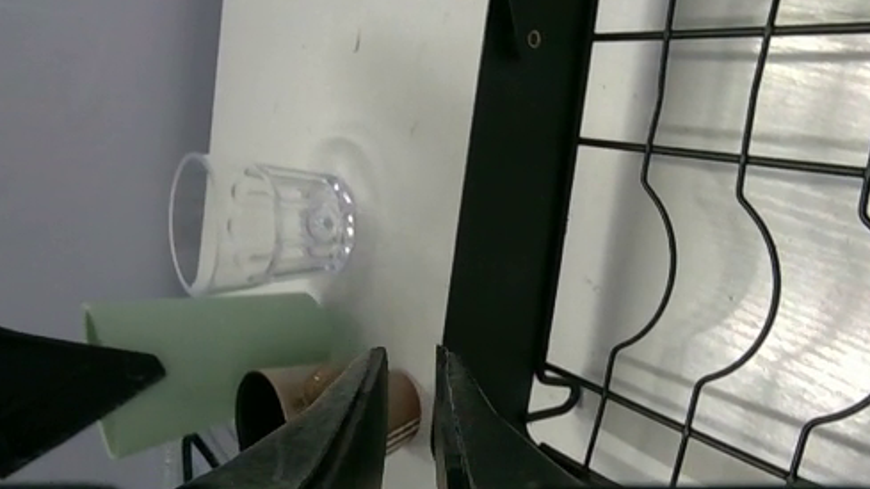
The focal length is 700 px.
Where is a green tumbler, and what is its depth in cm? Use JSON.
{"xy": [209, 340], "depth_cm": 39.3}
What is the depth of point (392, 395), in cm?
37.8
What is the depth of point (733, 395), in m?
0.241
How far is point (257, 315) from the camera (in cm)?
42.8
